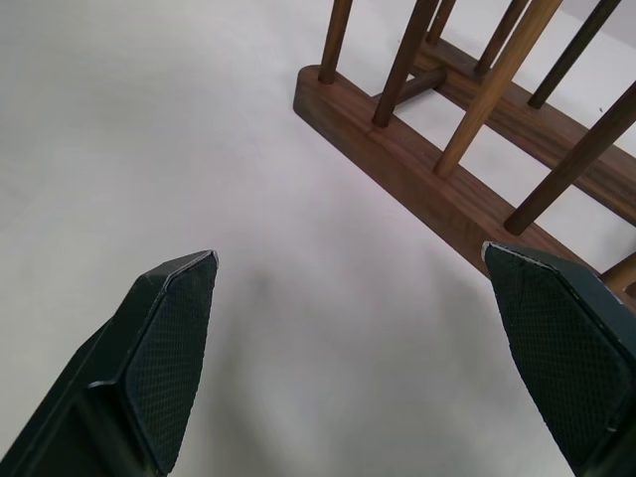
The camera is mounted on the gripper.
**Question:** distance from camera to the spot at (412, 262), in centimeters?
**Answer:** 16.9 centimeters

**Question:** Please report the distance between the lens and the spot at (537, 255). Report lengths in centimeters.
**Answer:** 8.3 centimeters

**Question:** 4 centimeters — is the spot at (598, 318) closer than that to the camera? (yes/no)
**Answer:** no

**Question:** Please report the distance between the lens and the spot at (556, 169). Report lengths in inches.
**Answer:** 5.6 inches

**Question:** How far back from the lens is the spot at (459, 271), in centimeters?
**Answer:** 17.2 centimeters

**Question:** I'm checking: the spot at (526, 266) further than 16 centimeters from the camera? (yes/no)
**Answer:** no

